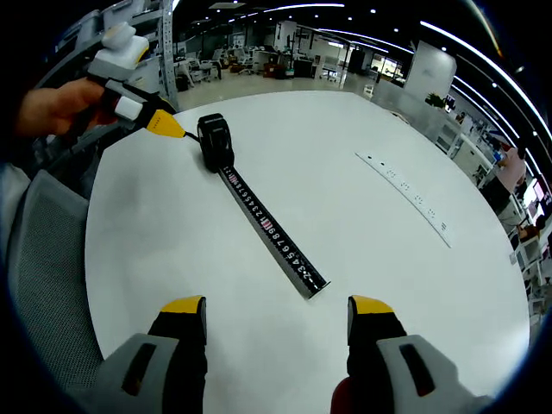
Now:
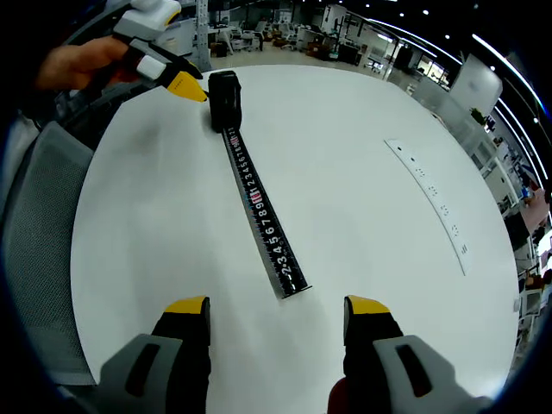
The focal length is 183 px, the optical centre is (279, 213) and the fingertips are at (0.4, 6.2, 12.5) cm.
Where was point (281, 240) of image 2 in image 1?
[297, 254]
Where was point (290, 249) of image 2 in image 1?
[305, 259]
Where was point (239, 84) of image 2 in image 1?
[227, 126]
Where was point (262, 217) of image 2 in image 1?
[277, 239]
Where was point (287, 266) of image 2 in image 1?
[307, 272]
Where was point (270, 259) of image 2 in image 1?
[292, 270]
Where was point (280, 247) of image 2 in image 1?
[297, 259]
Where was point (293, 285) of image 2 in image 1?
[315, 285]
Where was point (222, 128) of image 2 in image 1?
[217, 168]
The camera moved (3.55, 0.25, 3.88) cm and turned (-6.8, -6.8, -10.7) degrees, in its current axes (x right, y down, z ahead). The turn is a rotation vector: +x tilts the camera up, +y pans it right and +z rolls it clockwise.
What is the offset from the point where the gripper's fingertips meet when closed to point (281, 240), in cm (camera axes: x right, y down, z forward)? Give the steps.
In image 1: (297, 254)
Lens distortion: small
Corrected for the turn = (297, 254) rotated by (6.8, 6.8, 10.7) degrees = (313, 237)
Disparity in x = 313 - 281 = 32 px
Pixels from centre = 313 - 279 = 34 px
Depth = (focal length * move right - pixels from centre * move ahead) / disparity = (183 * 3.55 - 34 * 3.88) / 32 = (649.65 - 131.92) / 32 = 517.73 / 32 = 16.2 cm
Right of the camera = (x - centre x) * depth / focal length = (281 - 279) * 16.2 / 183 = 0.2 cm
Down from the camera = (y - centre y) * depth / focal length = (240 - 213) * 16.2 / 183 = 2.4 cm
Offset = (right, down, depth) - fingertips = (0.2, 2.4, 16.2) - (0.4, 6.2, 12.5) = (-0.2, -3.8, 3.7) cm
Between the fingers? no
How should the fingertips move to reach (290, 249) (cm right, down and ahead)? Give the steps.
In image 1: (305, 259)
Lens distortion: small
Corrected for the turn = (305, 259) rotated by (6.8, 6.8, 10.7) degrees = (320, 243)
Disparity in x = 320 - 290 = 30 px
Pixels from centre = 320 - 279 = 41 px
Depth = (focal length * move right - pixels from centre * move ahead) / disparity = (183 * 3.55 - 41 * 3.88) / 30 = (649.65 - 159.08) / 30 = 490.57 / 30 = 16.4 cm
Right of the camera = (x - centre x) * depth / focal length = (290 - 279) * 16.4 / 183 = 1.0 cm
Down from the camera = (y - centre y) * depth / focal length = (249 - 213) * 16.4 / 183 = 3.2 cm
Offset = (right, down, depth) - fingertips = (1.0, 3.2, 16.4) - (0.4, 6.2, 12.5) = (0.6, -3.0, 3.9) cm
Between the fingers? no
